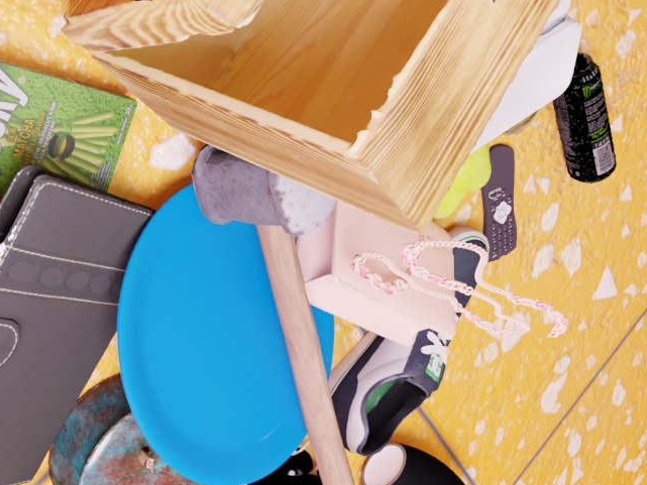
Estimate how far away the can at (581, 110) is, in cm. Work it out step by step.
Endpoints: (578, 53), (601, 180)
Actual span ≈ 13.2 cm
Apparent span = √((601 - 578)² + (180 - 53)²) = 129 px
Focal length ≈ 930 px
Depth = focal length × actual span / apparent span = 930 × 13.2 / 129 = 95.2 cm
